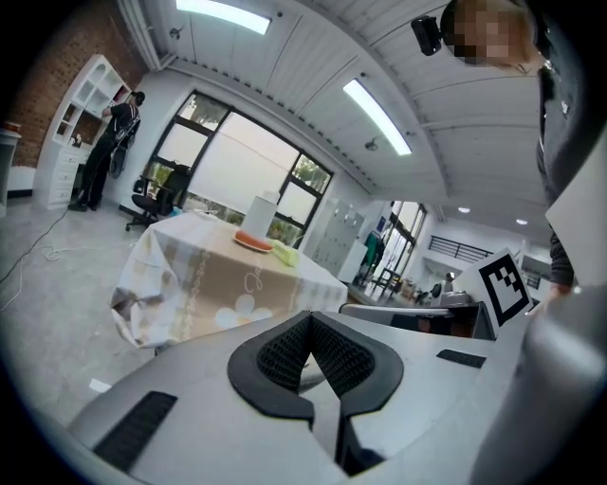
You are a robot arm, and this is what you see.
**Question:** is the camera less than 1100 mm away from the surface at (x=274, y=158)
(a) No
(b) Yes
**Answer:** a

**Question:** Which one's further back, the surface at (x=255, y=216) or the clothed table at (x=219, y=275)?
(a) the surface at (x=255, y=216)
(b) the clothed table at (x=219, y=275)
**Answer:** a

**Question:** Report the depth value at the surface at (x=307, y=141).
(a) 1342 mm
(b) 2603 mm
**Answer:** b

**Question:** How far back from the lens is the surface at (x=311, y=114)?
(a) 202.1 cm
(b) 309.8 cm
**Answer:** a

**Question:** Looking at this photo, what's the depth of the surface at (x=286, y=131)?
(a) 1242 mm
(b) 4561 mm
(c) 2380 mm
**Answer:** c

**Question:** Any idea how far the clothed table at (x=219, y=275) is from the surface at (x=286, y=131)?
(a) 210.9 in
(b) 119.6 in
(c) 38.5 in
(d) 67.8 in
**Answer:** b

